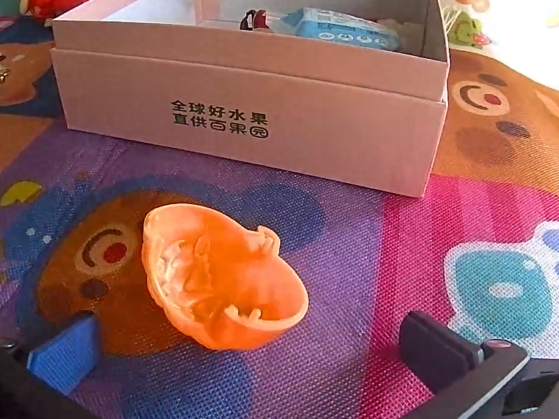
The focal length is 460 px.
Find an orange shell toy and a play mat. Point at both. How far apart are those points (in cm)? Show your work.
Orange shell toy: pixel (222, 277), depth ~ 13.6 cm
Play mat: pixel (519, 222), depth ~ 18.8 cm
Offset in the image plane ~ 13.6 cm
Depth offset = 18.8 - 13.6 = 5.2 cm
Straight-line distance = sqrt(offset in the image plane**2 + depth offset**2) = sqrt(13.6**2 + 5.2**2) = 14.6 cm
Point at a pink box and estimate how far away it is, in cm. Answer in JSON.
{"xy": [256, 100], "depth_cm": 20.0}
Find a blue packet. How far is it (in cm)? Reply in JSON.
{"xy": [341, 29], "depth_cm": 24.6}
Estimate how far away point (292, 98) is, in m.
0.193
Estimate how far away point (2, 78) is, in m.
0.320
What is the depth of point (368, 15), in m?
0.333
